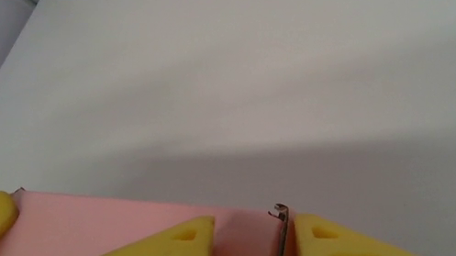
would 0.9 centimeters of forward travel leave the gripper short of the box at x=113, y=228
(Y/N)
Y

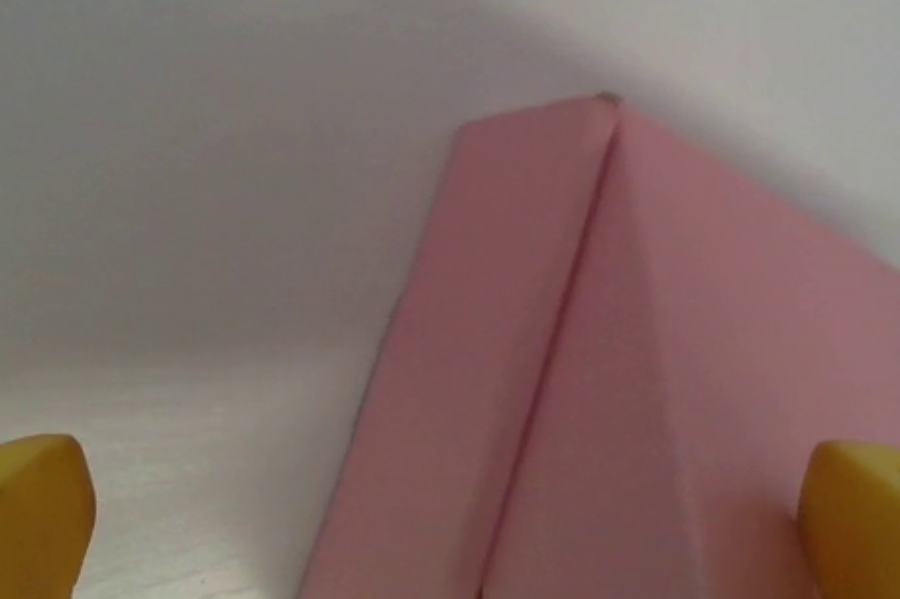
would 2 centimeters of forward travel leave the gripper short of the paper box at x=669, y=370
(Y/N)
N

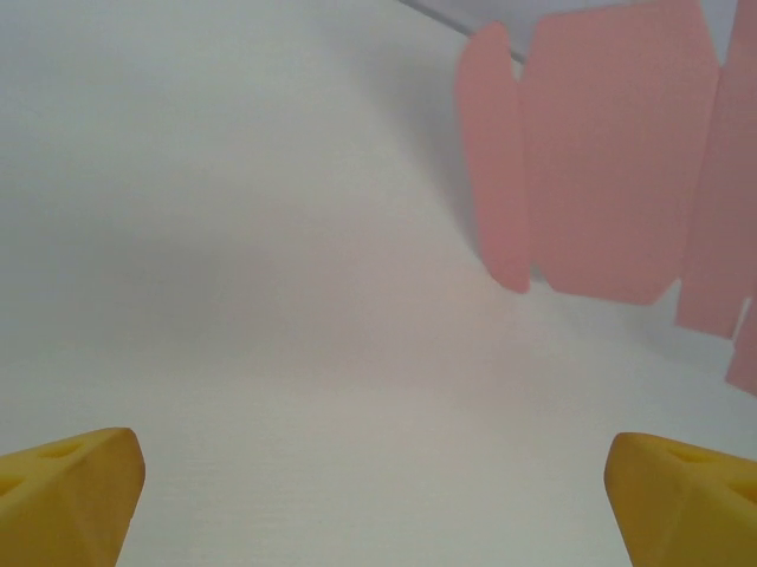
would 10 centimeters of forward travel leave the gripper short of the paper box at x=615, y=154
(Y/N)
Y

